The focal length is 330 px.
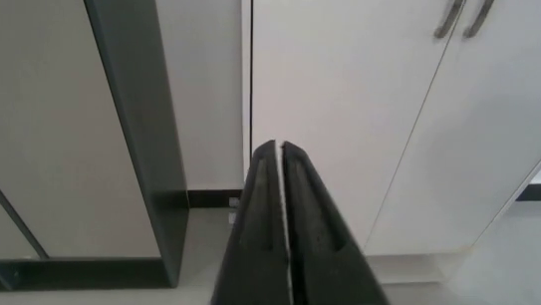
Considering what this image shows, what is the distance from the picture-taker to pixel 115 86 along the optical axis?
0.416 metres

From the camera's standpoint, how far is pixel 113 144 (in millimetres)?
470

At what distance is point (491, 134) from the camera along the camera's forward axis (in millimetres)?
511

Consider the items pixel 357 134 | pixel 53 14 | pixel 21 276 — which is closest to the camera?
pixel 53 14

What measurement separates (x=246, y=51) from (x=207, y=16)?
0.941ft

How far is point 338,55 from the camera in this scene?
16.24 inches

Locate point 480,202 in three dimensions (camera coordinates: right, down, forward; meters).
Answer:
(0.394, 0.095, 0.625)

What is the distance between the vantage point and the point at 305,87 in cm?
43.6

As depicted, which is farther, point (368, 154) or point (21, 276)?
point (21, 276)

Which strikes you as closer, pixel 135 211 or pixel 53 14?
pixel 53 14

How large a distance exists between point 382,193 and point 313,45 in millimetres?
308

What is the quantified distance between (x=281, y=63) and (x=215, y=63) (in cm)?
32.0

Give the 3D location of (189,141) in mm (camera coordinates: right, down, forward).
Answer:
(-205, -28, 819)

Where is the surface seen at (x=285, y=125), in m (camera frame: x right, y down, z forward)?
(0.021, -0.039, 0.472)

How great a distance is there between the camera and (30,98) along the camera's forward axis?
0.412 meters

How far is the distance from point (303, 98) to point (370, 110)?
9.9 cm

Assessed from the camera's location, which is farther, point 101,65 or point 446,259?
point 446,259

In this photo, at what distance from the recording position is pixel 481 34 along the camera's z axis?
0.410m

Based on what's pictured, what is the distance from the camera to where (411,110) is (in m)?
0.474

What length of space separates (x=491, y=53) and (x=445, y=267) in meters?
0.561

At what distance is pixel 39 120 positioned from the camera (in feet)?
1.421

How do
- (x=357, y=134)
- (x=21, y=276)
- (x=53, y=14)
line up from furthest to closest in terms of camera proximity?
(x=21, y=276) > (x=357, y=134) > (x=53, y=14)

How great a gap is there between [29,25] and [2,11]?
0.089ft
